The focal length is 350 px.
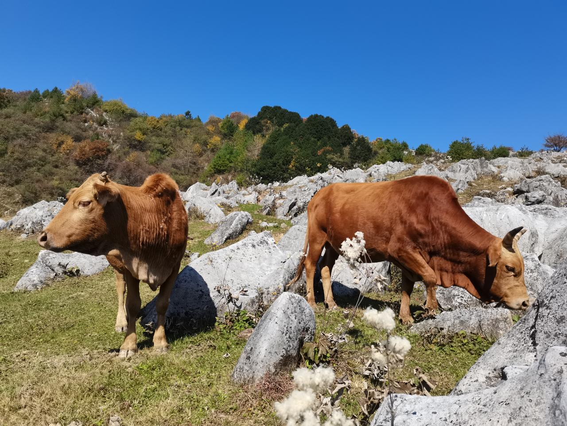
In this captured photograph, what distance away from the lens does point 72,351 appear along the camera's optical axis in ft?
16.8

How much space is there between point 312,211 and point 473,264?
3336mm

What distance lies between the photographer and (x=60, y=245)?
4.03 m

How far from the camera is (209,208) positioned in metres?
19.3

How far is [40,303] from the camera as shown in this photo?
7.88 m

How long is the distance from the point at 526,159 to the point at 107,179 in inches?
1403

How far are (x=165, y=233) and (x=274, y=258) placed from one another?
316 centimetres

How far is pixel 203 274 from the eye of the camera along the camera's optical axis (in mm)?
6680

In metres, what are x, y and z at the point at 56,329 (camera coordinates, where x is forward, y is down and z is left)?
(6.22, 2.07, 4.05)

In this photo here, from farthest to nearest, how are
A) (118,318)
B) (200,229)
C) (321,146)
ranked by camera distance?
1. (321,146)
2. (200,229)
3. (118,318)

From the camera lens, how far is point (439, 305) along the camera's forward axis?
673 centimetres

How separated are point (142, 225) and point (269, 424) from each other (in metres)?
2.91

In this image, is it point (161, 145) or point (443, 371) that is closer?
point (443, 371)

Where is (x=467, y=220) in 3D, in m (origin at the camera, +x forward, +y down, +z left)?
(5.80, 0.12, -3.05)

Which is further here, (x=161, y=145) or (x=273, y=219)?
(x=161, y=145)

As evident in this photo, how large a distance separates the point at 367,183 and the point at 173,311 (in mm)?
4690

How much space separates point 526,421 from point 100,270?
35.7 ft

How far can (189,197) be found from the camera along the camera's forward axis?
79.5 feet

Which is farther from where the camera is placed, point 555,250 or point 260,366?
point 555,250

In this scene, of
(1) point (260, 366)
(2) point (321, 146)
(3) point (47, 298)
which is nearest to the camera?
(1) point (260, 366)

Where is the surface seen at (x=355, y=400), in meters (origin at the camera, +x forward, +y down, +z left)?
(3.62, 1.93, -0.75)

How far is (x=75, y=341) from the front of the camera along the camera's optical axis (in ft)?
18.2

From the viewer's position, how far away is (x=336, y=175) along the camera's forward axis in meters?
30.3
